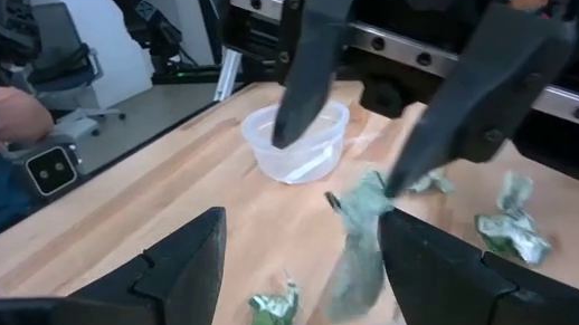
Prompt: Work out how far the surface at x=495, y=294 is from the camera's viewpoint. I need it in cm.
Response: 6.2

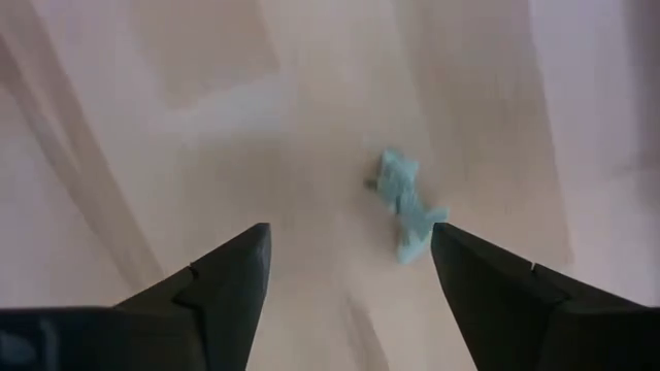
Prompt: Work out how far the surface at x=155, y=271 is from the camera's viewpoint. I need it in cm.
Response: 16.1

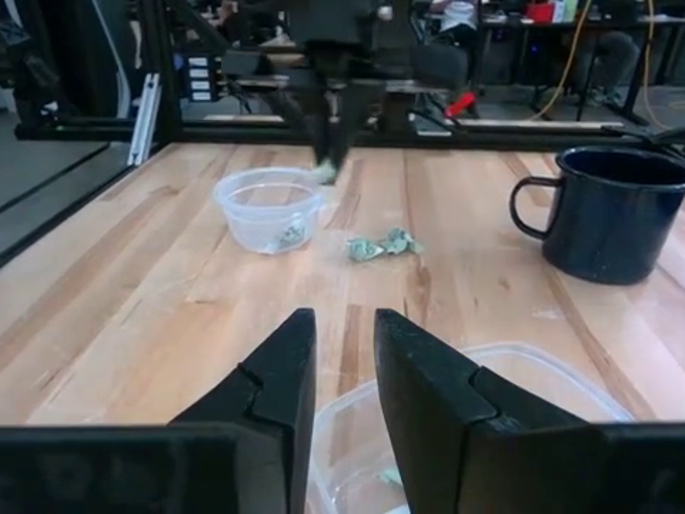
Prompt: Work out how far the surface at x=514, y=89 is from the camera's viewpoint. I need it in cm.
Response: 370.1

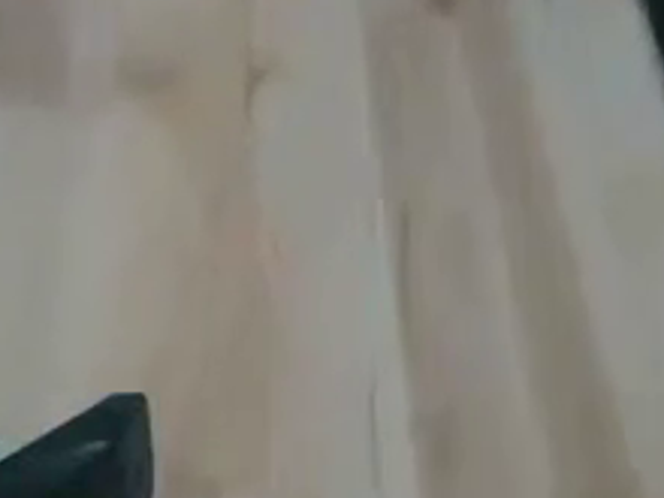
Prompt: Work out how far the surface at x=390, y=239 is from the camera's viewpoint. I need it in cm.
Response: 37.0

